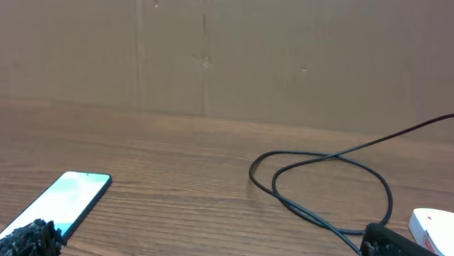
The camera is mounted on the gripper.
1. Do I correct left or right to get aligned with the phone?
Left.
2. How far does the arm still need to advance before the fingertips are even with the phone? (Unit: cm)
About 24.7 cm.
